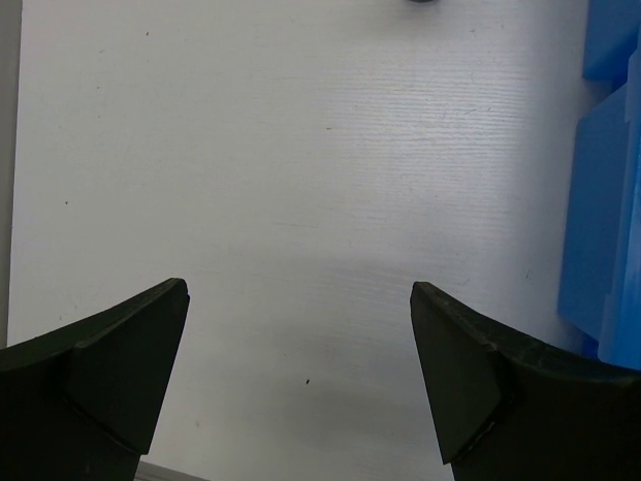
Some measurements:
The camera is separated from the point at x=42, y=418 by 3 inches.
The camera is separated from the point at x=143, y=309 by 4 inches.
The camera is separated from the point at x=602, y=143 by 8 inches.
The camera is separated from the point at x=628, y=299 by 6 inches.
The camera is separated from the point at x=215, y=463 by 13 inches.
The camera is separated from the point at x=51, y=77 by 14 inches.
